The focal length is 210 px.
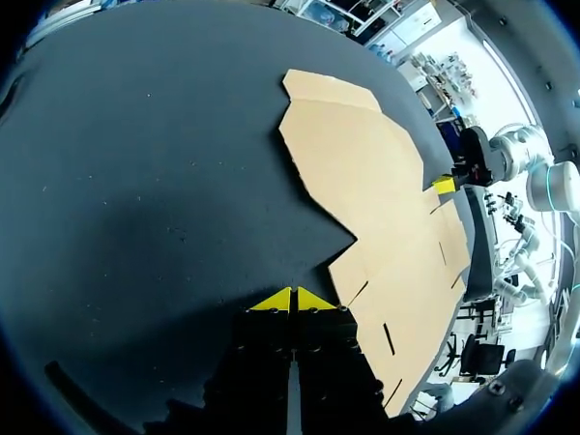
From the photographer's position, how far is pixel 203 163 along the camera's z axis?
113mm

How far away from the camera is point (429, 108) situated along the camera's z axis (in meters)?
2.664

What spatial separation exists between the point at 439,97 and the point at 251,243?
14.938 ft

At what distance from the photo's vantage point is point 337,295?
0.128 m

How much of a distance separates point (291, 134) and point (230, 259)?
3.99 inches

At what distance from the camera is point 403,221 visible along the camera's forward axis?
0.205 m

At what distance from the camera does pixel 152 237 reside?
0.089m

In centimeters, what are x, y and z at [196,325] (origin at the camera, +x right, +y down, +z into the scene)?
(-4.9, 5.6, 8.8)

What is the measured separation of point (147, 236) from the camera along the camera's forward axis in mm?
87

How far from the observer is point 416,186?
0.248 m

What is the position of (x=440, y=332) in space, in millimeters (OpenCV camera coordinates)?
(218, 169, 202)

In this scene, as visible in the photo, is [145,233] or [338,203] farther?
[338,203]

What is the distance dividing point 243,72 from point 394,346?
29.7 centimetres

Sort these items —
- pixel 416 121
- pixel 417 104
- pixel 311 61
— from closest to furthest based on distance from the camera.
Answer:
1. pixel 311 61
2. pixel 416 121
3. pixel 417 104

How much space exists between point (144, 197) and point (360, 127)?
8.71 inches

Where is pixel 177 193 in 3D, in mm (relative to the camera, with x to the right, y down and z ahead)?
(-63, -13, 101)

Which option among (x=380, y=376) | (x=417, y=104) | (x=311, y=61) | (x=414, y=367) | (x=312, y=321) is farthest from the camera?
(x=417, y=104)

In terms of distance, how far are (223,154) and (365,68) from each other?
15.31 inches

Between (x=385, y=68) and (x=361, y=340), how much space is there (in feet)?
2.098

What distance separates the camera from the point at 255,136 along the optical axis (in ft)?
0.450

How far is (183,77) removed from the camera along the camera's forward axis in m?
0.118

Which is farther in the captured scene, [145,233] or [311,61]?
[311,61]

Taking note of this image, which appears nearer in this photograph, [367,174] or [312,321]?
[312,321]
